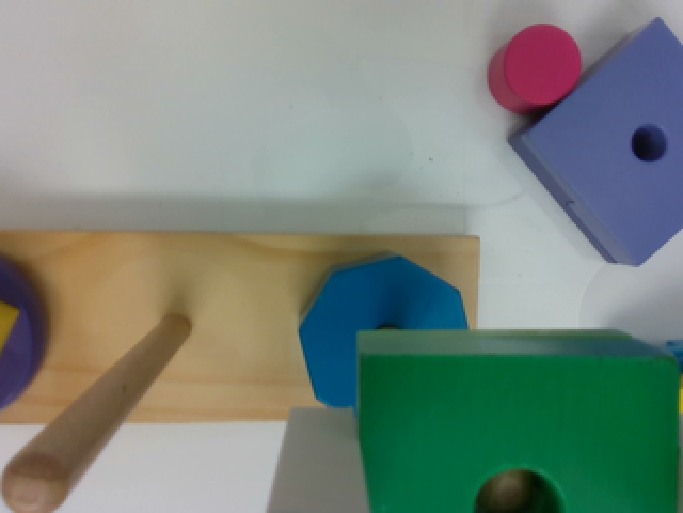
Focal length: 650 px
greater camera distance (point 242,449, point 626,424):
Point 242,449
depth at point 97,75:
29.8 centimetres
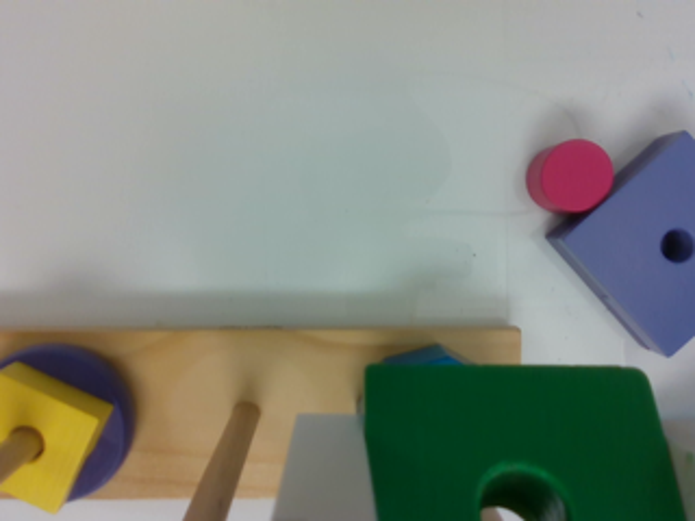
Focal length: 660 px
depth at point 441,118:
34.0 centimetres
